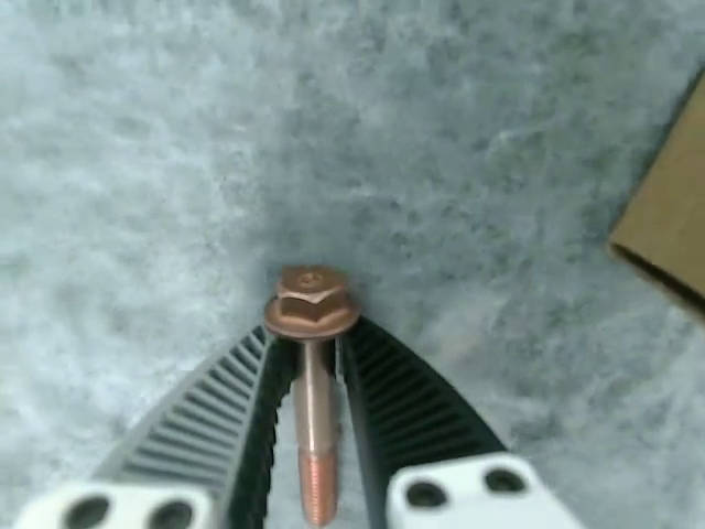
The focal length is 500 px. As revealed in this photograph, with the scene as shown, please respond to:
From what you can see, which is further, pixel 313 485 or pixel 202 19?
pixel 313 485

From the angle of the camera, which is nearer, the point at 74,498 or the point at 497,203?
the point at 74,498

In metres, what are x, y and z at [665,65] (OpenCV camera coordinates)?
(0.064, -0.041, 0.101)

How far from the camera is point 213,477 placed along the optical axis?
0.258 feet

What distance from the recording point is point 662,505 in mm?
147

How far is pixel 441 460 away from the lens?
0.08 metres

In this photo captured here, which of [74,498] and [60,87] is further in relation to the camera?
[60,87]

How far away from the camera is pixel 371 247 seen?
0.12 metres

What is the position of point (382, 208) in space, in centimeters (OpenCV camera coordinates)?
(0.7, -1.3, 11.2)

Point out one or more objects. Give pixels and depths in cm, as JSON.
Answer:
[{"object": "bolt", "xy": [311, 303], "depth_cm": 10.6}]

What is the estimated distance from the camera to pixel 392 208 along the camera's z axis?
112 mm

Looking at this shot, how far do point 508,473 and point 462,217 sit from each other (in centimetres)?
5.6

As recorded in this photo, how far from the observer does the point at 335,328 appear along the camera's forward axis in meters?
0.11

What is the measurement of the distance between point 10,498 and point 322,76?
5.82 inches

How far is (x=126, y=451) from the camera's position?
0.272 ft

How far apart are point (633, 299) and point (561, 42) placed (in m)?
0.06

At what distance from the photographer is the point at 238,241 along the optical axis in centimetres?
11.3
